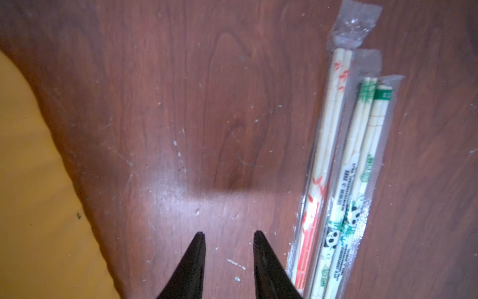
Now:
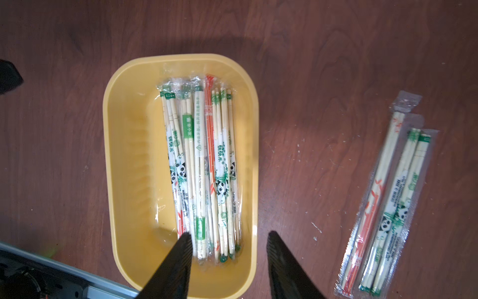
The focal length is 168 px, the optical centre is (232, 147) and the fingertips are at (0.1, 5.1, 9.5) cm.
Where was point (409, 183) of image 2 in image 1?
[361, 172]
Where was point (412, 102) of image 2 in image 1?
[364, 23]
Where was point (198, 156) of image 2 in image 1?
out of view
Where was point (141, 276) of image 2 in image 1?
out of view
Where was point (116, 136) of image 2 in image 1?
out of view
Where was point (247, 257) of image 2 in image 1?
out of view
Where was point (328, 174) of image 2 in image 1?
[239, 182]
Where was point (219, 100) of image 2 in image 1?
out of view
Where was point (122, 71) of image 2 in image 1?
out of view
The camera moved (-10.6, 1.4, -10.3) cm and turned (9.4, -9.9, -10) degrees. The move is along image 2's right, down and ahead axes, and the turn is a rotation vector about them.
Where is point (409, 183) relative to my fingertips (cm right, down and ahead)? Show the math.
Same point in image 1: (361, 172)
Lens distortion: small
Corrected for the turn = (361, 172) rotated by (-9.4, 9.9, 10) degrees = (413, 239)
Shift in y = 239 - 183 = 56 px
Pixels from centre = 239 - 147 = 92 px
Depth = (focal length * move down - pixels from centre * move ahead) / shift = (168 * 1.4 - 92 * (-10.3)) / 56 = (235.2 - (-947.6)) / 56 = 1182.8 / 56 = 21.1 cm
Right of the camera: about 22.3 cm
Down from the camera: about 4.2 cm
From the fingertips = (right, down, depth) - fingertips = (22.3, 4.2, 21.1) - (0.1, 5.1, 9.5) = (22.2, -0.9, 11.6) cm
If I closed now, would that point be between the fingertips? no
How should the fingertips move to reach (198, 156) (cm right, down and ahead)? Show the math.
Same point in image 1: out of view, so can't triangulate
Depth by eye: about 20.9 cm
Right of the camera = (x - centre x) * depth / focal length = (198 - 232) * 20.9 / 168 = -4.2 cm
Down from the camera = (y - centre y) * depth / focal length = (156 - 147) * 20.9 / 168 = 1.1 cm
From the fingertips = (right, down, depth) - fingertips = (-4.2, 1.1, 20.9) - (0.1, 5.1, 9.5) = (-4.3, -4.0, 11.4) cm
If I closed now, would that point be between the fingertips? no
